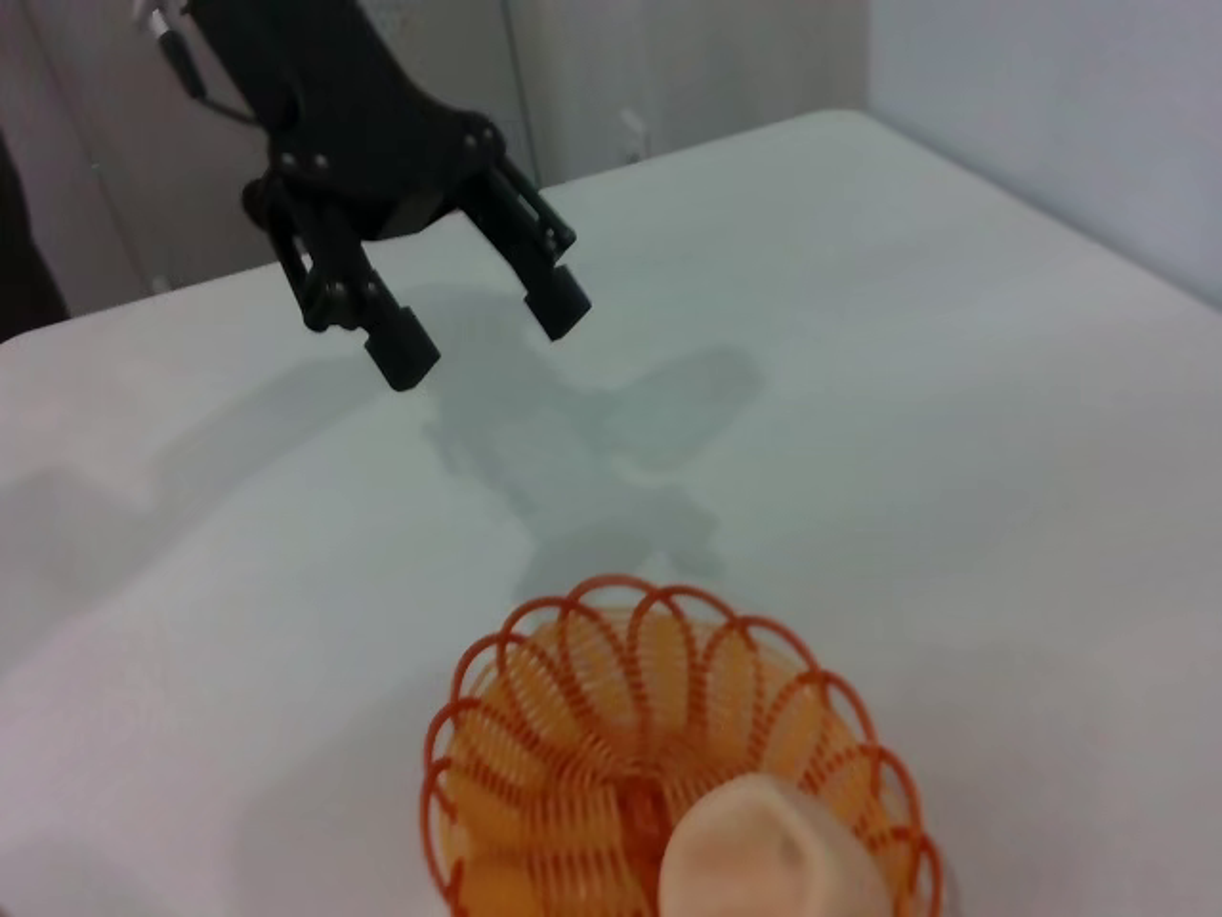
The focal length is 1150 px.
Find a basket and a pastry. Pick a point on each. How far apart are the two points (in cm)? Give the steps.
Basket: at (571, 747), depth ≈ 36.7 cm
Pastry: at (776, 862), depth ≈ 29.2 cm
Difference in the image plane ≈ 5.6 cm
Depth difference = 36.7 - 29.2 = 7.5 cm
Total distance = sqrt(difference in the image plane^2 + depth difference^2) = sqrt(5.6^2 + 7.5^2) = 9.4 cm
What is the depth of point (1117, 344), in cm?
58.1
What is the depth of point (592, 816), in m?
0.345
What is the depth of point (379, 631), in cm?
46.6
